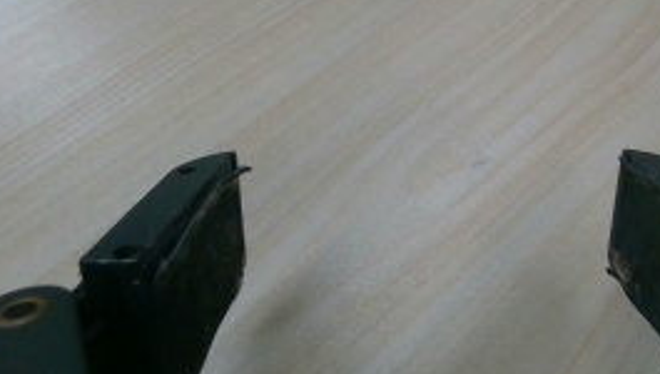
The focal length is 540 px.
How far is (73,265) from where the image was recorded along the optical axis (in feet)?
0.430

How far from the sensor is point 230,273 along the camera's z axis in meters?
0.092

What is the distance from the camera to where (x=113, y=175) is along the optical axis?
142 mm

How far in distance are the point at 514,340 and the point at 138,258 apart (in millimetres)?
78

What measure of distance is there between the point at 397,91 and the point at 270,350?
7.3 centimetres

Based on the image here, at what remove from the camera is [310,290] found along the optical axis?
4.76 inches

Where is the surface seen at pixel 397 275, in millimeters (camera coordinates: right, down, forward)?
(15, 19, 120)

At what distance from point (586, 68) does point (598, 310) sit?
0.068 m

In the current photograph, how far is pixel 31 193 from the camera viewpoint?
0.142 m

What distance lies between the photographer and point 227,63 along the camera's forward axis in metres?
0.157

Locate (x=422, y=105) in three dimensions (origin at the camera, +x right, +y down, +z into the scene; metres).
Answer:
(0.025, -0.022, 0.142)

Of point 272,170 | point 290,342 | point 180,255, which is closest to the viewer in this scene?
point 180,255

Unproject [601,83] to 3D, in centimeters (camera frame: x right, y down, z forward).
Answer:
(7.4, -2.8, 13.8)

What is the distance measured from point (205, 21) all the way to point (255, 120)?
0.044 meters

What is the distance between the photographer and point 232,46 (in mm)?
160

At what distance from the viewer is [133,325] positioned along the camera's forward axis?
0.069m

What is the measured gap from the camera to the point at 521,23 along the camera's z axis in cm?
15.2

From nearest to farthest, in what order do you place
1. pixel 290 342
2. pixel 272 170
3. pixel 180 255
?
pixel 180 255 < pixel 290 342 < pixel 272 170

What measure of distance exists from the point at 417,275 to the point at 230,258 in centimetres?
4.5

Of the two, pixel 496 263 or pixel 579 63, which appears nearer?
pixel 496 263

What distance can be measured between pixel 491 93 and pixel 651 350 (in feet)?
0.235

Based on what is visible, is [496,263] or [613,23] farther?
[613,23]

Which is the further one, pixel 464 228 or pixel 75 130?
pixel 75 130
